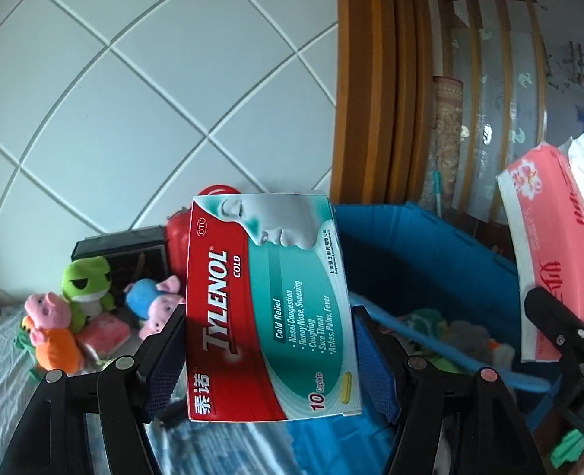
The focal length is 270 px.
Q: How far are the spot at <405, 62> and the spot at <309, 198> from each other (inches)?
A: about 40.6 in
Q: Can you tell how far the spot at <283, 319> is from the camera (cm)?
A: about 10.1 cm
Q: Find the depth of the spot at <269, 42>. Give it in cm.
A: about 67.9 cm
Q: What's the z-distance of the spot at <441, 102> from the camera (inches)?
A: about 40.8 in
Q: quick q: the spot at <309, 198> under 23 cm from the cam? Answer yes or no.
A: yes
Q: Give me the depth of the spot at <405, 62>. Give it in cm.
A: about 79.1 cm
